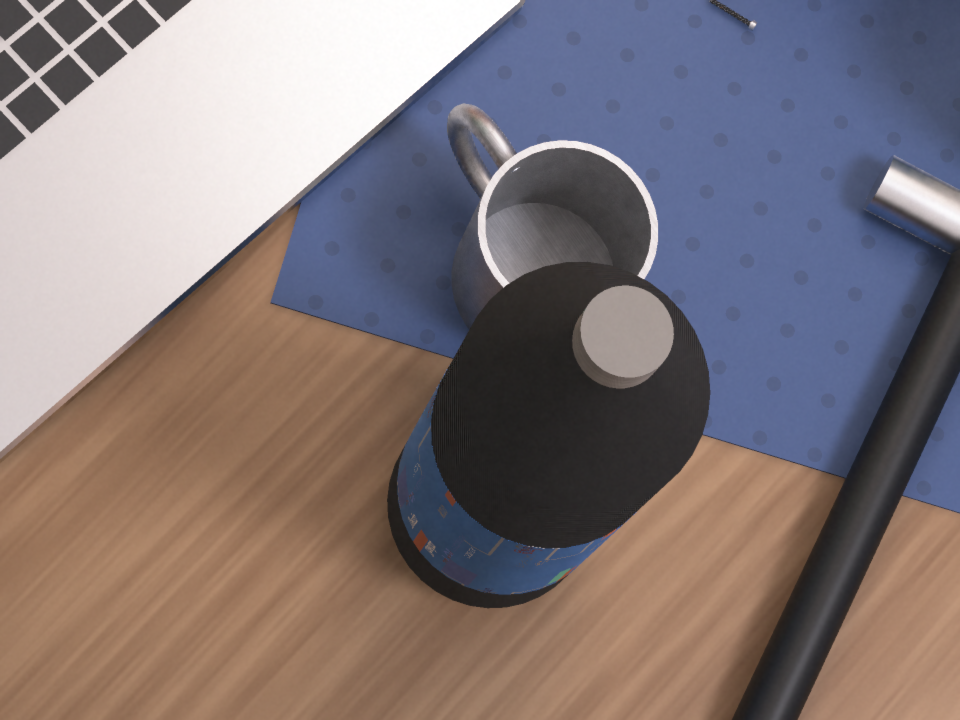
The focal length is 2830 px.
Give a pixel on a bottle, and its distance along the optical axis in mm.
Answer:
(547,433), 936 mm

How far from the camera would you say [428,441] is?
3.435 ft

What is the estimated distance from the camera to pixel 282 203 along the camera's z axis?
1.198 m

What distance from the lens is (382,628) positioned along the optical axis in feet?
3.860

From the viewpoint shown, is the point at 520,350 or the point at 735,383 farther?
the point at 735,383

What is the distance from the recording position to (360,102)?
1213 millimetres

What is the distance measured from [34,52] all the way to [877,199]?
0.367 metres

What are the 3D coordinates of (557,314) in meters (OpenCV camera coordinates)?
(0.026, -0.015, 0.931)

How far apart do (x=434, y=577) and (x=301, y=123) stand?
8.03 inches

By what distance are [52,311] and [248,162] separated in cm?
10.5

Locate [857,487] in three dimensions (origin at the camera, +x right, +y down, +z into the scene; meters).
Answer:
(0.159, 0.054, 1.193)

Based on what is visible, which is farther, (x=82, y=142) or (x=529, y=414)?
(x=82, y=142)

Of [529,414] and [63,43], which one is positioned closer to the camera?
[529,414]

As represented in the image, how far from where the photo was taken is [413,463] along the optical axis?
3.590 feet

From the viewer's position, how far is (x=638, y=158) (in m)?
1.237

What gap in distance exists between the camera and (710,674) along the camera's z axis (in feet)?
3.908

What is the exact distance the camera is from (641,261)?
115.4 cm

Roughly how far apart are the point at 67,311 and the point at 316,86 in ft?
0.476
